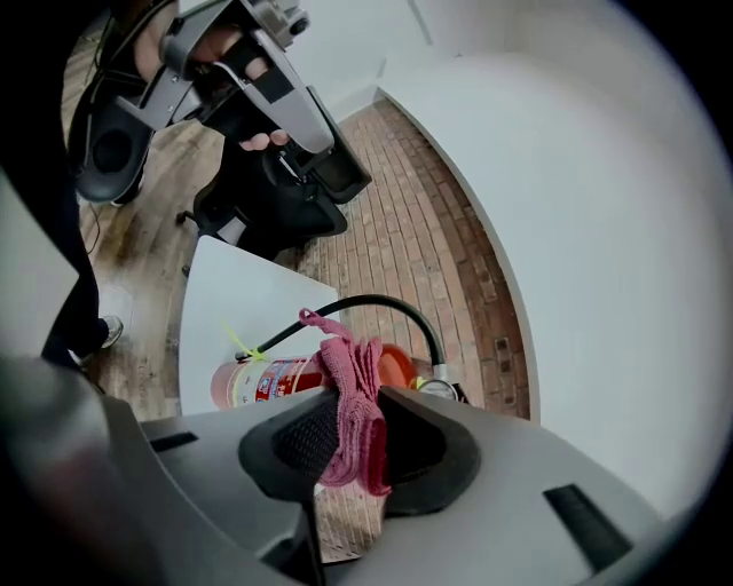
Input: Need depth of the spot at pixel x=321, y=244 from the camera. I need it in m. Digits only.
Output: 0.990
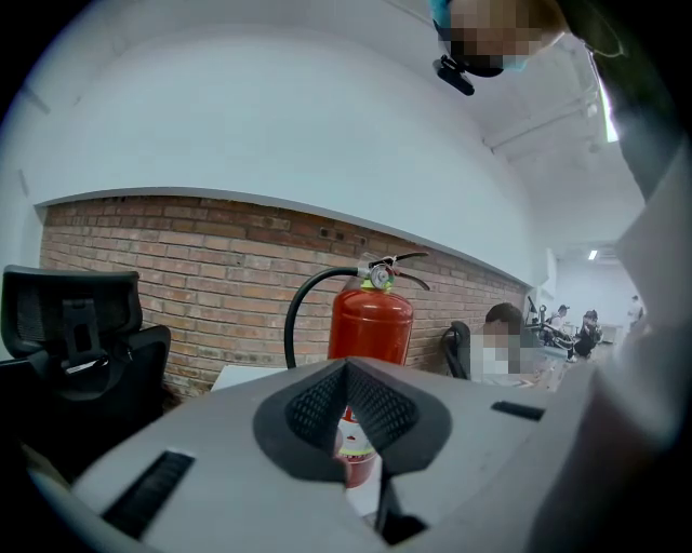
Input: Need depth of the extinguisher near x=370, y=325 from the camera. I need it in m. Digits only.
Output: 0.203
